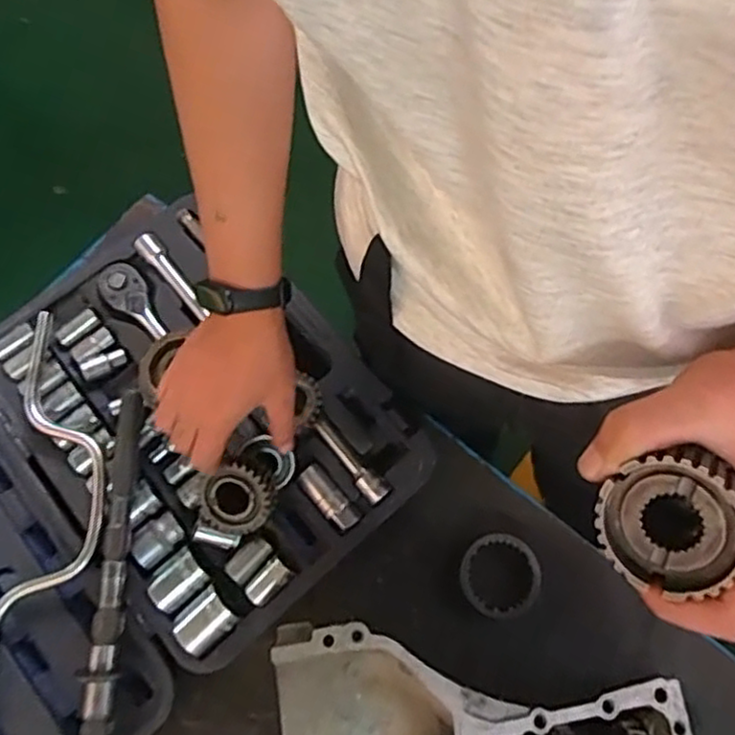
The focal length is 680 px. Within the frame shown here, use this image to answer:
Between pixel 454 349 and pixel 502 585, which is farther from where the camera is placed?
pixel 502 585

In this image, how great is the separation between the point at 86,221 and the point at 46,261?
155 mm

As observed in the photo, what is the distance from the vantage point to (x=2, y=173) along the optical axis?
177.5 centimetres

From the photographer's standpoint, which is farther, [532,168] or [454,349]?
[454,349]

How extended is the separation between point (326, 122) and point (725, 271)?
0.193 meters

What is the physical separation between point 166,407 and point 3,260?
154.0 centimetres

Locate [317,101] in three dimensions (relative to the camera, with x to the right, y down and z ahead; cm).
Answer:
(-2.4, -13.1, 32.3)

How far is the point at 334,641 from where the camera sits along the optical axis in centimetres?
51.2

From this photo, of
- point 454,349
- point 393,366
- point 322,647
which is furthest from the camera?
point 393,366

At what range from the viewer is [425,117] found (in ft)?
0.807

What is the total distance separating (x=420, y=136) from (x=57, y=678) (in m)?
0.584

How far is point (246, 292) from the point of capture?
48.8cm

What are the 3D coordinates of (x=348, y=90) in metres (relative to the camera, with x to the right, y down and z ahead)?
(-0.009, -0.137, 0.323)

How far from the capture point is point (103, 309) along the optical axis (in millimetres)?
676

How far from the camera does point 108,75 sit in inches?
73.87

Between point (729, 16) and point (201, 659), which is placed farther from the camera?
point (201, 659)

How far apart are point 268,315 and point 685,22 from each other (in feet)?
1.231

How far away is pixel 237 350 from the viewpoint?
50.4 cm

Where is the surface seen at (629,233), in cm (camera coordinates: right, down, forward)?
(9.1, -4.7, 22.6)

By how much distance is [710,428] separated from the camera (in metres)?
0.262

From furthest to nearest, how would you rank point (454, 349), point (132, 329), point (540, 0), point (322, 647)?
point (132, 329)
point (322, 647)
point (454, 349)
point (540, 0)

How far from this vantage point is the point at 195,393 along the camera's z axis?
52.4cm

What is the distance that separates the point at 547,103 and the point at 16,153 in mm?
1943
